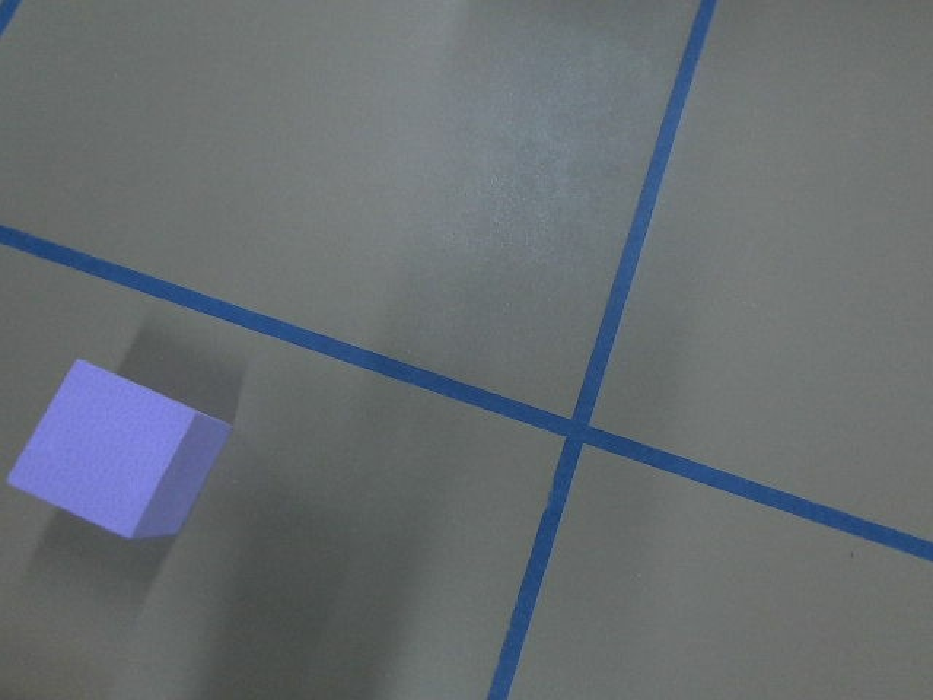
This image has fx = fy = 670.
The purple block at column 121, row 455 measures 80 mm across.
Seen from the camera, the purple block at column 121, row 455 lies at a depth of 299 mm.
